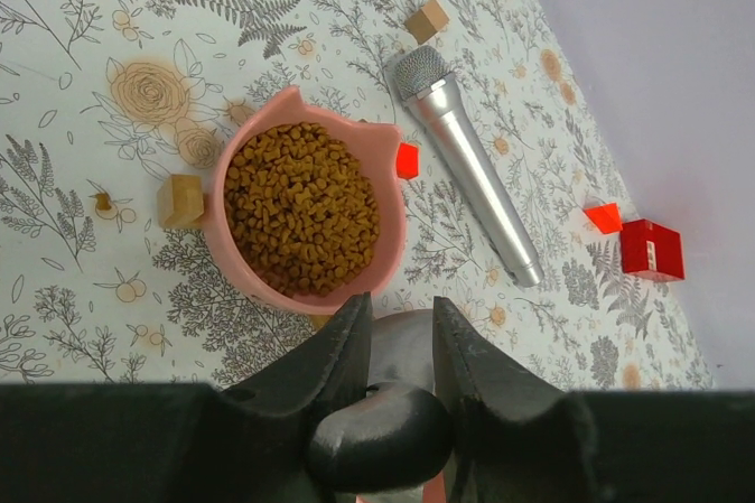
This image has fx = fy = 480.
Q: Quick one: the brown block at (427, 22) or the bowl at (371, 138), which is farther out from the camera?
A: the brown block
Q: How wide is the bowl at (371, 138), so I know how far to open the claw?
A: 12.7 cm
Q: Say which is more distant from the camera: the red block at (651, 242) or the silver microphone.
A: the red block
